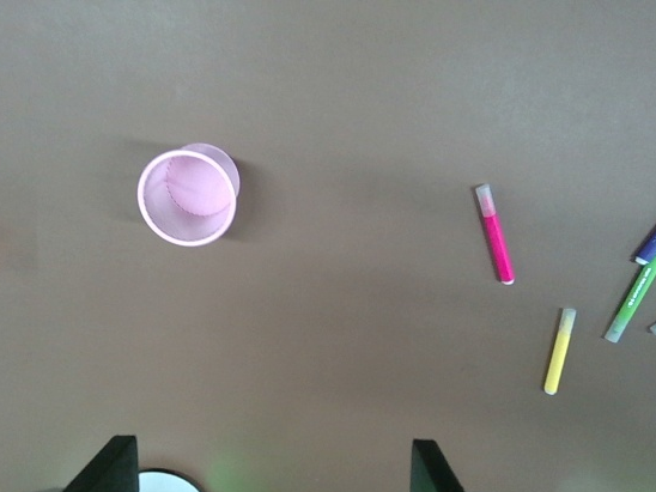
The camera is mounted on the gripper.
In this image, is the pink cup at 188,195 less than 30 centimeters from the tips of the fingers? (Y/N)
N

